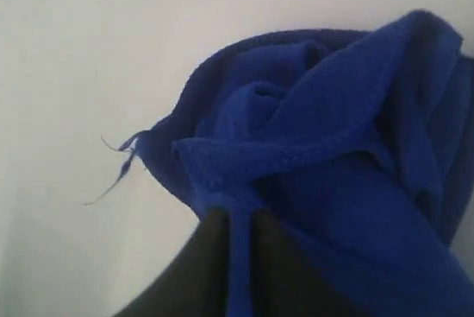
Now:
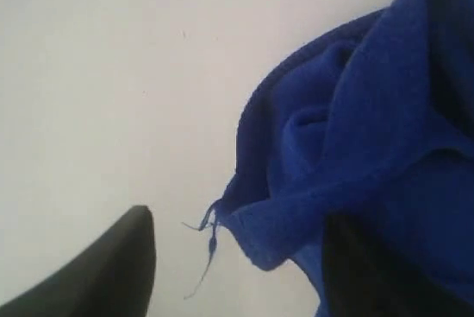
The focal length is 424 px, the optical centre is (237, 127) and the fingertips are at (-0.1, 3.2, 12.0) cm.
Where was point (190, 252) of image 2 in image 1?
[97, 169]
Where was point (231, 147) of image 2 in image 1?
[177, 89]
